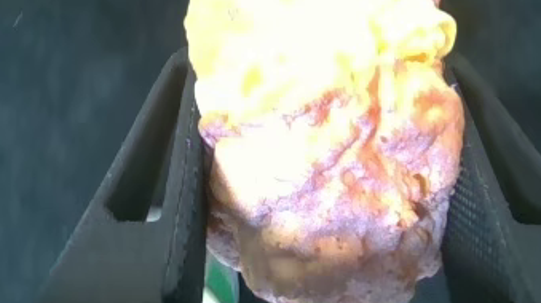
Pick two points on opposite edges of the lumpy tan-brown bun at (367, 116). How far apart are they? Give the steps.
True span: about 4.7 cm
Edge pixels: (200, 130), (461, 109)
Span in the image = sqrt((461 - 200)^2 + (130 - 109)^2) = 262 px
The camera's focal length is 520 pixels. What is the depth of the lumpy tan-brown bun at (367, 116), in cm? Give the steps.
Distance = focal length * true span / span in the image = 520 * 4.7 / 262 = 9.3 cm
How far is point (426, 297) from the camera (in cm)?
20.1
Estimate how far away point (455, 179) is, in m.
0.10
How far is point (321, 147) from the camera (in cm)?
8.6
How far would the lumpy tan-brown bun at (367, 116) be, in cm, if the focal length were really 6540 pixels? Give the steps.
Distance = focal length * true span / span in the image = 6540 * 4.7 / 262 = 117.3 cm
